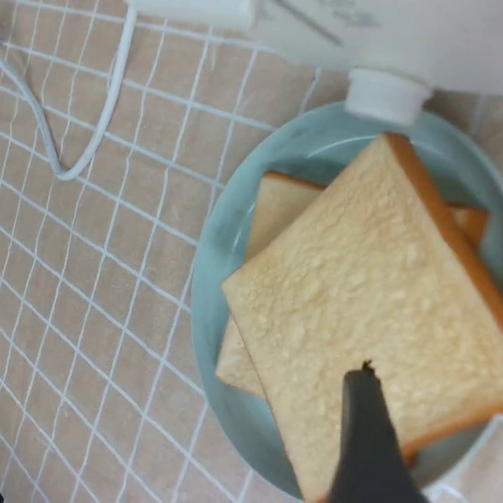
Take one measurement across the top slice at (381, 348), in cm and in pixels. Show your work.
Real size ≈ 11.0 cm
Opposite edges: (310, 204), (428, 441)
Apparent size = √((428 - 310)² + (441 - 204)²) = 265 px
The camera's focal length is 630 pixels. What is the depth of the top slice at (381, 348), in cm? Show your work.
Distance = focal length · real size / apparent size = 630 · 11.0 / 265 = 26.2 cm
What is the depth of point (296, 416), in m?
0.282
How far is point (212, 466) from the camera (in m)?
0.385
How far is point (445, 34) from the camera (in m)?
0.189
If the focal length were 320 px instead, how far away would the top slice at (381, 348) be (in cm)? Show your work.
Distance = focal length · real size / apparent size = 320 · 11.0 / 265 = 13.3 cm
